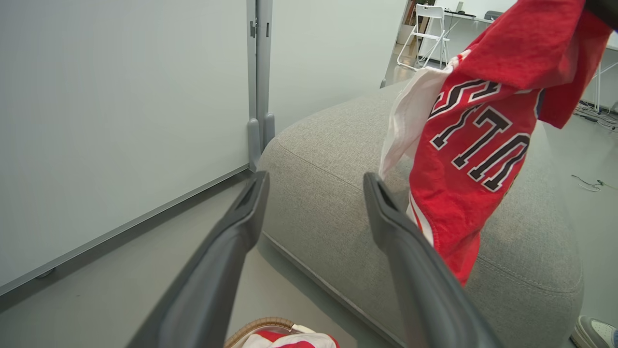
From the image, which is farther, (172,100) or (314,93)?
(314,93)

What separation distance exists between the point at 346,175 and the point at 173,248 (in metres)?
0.503

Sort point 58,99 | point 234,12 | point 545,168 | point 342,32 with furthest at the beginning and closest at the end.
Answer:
1. point 342,32
2. point 234,12
3. point 545,168
4. point 58,99

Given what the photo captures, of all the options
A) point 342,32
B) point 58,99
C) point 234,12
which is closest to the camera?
point 58,99

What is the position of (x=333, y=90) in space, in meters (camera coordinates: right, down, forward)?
(0.105, -0.332, 1.035)

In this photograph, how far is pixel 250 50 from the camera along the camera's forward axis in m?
0.627

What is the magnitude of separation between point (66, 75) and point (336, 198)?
1.586ft

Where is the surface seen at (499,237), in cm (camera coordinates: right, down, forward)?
(24.7, 9.3, 29.8)

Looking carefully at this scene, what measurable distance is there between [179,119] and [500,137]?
1.954ft

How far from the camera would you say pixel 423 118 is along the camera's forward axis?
227mm

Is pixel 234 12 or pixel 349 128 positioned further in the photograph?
pixel 234 12

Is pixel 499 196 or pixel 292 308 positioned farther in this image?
pixel 292 308

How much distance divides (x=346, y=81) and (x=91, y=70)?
920 mm

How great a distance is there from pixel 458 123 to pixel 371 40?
3.492 ft

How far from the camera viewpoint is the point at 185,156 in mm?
606

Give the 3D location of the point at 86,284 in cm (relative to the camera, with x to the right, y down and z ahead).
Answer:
(-49.4, 26.3, 48.8)

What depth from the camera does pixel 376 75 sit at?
4.340ft

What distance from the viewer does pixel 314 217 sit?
40.4cm

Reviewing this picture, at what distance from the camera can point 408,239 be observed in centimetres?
7.2

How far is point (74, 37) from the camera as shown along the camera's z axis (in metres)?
0.348

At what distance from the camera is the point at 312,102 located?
3.135 ft

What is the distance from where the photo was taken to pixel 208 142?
2.110ft

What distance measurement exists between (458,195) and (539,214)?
22.0 cm
